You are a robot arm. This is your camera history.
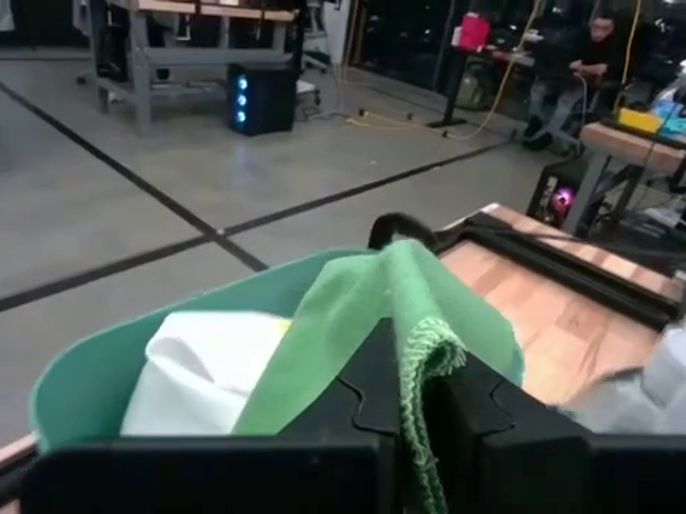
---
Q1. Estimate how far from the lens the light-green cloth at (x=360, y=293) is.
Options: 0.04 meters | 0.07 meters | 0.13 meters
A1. 0.13 meters

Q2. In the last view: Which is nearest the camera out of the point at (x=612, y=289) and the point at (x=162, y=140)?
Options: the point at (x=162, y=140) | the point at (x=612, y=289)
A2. the point at (x=612, y=289)

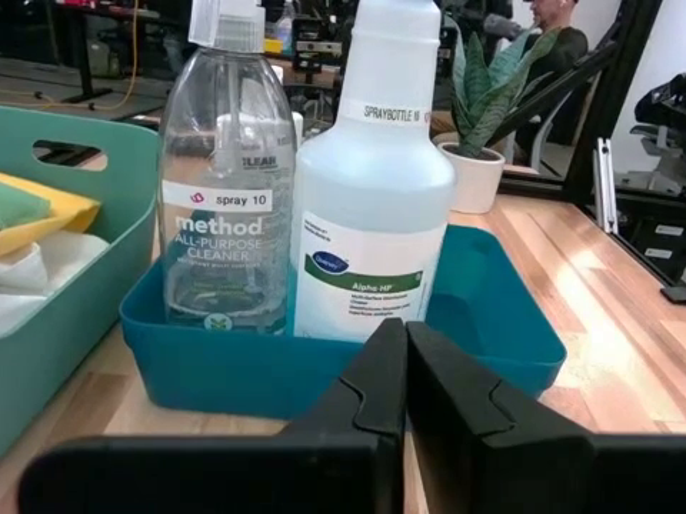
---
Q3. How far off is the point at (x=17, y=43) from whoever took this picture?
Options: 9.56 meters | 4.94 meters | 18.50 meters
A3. 4.94 meters

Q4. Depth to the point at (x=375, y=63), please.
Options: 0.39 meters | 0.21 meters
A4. 0.21 meters

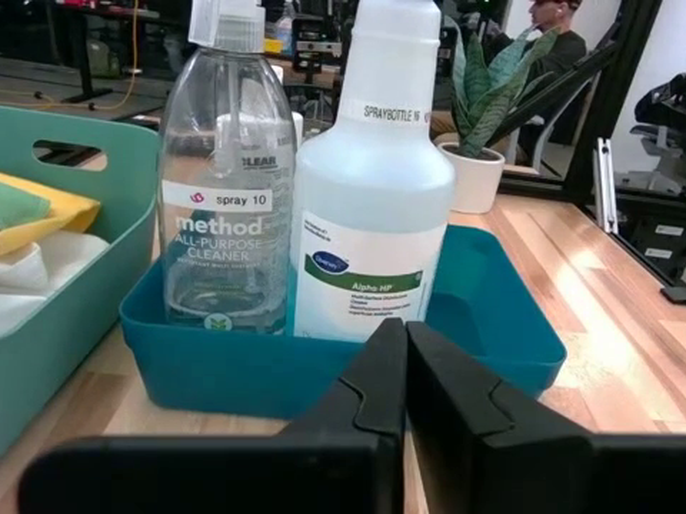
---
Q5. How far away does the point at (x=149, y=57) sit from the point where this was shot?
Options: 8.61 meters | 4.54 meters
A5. 4.54 meters

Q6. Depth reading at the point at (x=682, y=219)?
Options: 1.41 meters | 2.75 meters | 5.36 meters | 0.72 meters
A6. 0.72 meters

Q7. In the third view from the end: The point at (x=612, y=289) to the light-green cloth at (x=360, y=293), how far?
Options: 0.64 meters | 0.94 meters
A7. 0.64 meters

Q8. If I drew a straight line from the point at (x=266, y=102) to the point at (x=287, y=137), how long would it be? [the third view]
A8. 0.02 meters

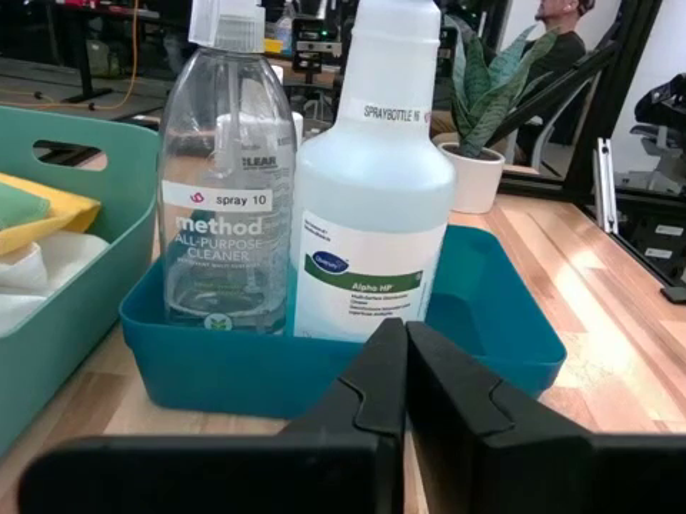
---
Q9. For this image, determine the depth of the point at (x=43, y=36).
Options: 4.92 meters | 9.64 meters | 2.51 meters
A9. 4.92 meters

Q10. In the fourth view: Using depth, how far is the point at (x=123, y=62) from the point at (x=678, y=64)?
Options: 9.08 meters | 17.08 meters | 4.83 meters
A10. 4.83 meters

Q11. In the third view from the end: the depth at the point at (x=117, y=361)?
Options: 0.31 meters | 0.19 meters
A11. 0.31 meters

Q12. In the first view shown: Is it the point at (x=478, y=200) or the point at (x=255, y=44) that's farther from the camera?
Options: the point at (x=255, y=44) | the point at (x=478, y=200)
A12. the point at (x=255, y=44)

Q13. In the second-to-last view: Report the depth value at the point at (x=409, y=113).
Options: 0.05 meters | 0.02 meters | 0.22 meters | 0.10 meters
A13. 0.22 meters

